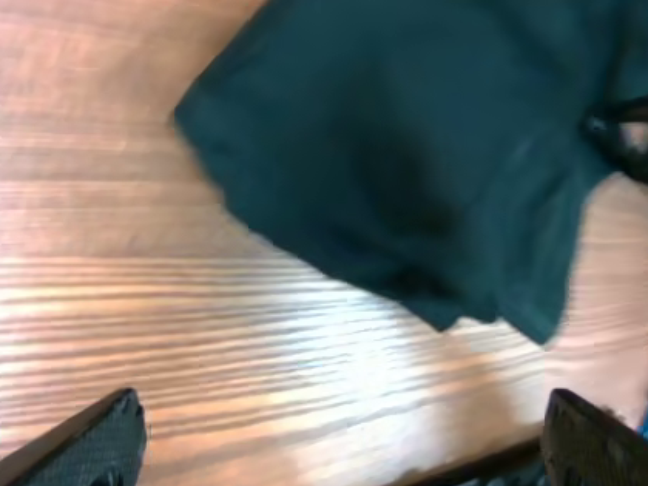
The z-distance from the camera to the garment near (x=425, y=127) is 29.9 cm.
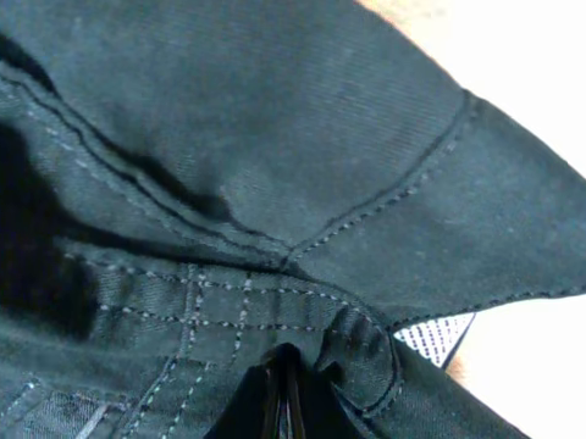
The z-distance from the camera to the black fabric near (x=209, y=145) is 9.0 cm.
